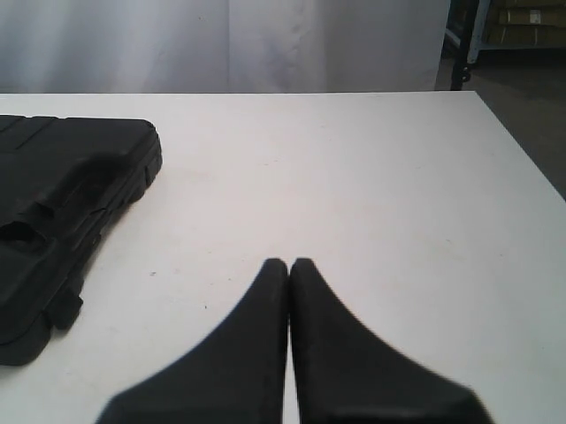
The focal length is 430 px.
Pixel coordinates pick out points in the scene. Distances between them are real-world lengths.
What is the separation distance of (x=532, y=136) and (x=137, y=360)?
6.739ft

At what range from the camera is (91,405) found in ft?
0.90

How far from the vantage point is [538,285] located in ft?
1.14

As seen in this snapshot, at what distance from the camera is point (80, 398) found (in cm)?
27.7

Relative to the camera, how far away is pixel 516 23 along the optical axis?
248.6 centimetres

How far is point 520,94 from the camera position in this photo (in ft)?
7.55

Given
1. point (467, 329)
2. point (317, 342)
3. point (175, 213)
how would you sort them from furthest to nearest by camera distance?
point (175, 213) > point (467, 329) > point (317, 342)

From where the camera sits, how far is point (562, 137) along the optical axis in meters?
1.92

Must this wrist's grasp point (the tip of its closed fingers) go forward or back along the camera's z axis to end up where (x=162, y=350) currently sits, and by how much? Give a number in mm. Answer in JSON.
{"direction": "forward", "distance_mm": 185}

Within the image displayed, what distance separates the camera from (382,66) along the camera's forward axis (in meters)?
0.89

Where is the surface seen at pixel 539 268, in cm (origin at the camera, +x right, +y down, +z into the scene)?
(21.2, 6.2, 36.2)

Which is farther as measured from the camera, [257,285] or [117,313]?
[117,313]

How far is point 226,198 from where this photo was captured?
1.474ft

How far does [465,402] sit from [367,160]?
46.3cm

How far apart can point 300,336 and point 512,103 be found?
8.061 ft

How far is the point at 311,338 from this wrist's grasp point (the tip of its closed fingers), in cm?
4.5

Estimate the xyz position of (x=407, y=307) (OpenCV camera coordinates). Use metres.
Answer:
(0.095, 0.087, 0.331)

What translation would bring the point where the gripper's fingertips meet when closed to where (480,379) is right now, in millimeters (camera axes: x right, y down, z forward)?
(127, 86, 164)

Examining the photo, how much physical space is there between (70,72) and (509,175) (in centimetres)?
76.9

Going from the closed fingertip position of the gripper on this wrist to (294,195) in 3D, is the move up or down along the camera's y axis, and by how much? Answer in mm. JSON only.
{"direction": "up", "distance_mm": 31}

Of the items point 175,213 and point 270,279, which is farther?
point 175,213

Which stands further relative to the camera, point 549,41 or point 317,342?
point 549,41

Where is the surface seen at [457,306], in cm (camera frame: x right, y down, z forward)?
(13.2, 8.6, 33.1)

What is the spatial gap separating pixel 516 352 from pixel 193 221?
0.935ft

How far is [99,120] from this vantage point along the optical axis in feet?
1.55

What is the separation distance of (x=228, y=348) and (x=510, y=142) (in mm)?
548

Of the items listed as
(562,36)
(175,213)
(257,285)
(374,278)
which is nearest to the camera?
(257,285)
